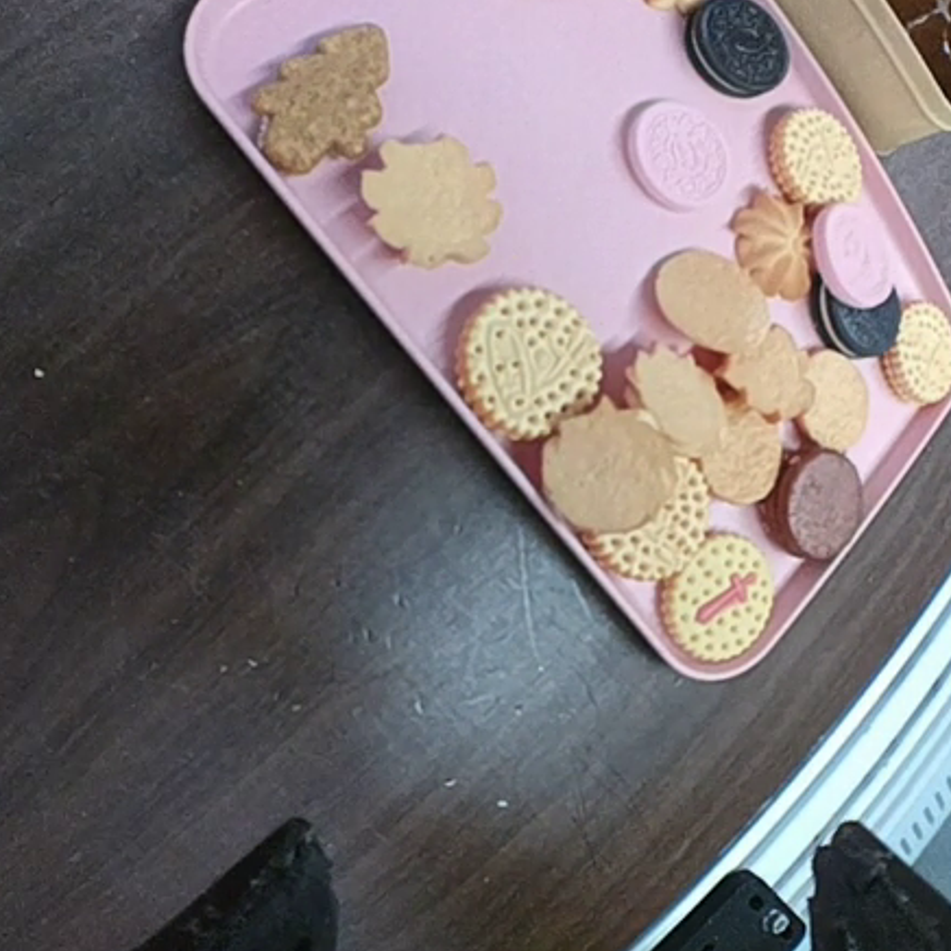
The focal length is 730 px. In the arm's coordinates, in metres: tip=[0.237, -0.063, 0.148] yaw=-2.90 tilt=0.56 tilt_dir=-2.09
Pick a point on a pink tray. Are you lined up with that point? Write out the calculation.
Pink tray: at (531, 66)
Going straight down, the gripper lands at: (393, 639)
Error right in the picture ≈ 0.042 m
Error up in the picture ≈ 0.197 m
Picture right, in the arm's axes = (cos(yaw), sin(yaw)) = (cos(-2.90), sin(-2.90)) = (-0.971, -0.239)
Picture up, in the arm's axes = (-sin(yaw), cos(yaw)) = (0.239, -0.971)
Move = error right · picture right + error up · picture up = 0.042 · (-0.971, -0.239) + 0.197 · (0.239, -0.971) = (0.006, -0.201) m
Target = tip + move = (0.237, -0.063) + (0.006, -0.201) = (0.243, -0.264) m
Distance to move = √(0.006² + (-0.201)²) = 0.201 m
Lined up (within 0.02 m)? 0.201 ≥ 0.02, so no
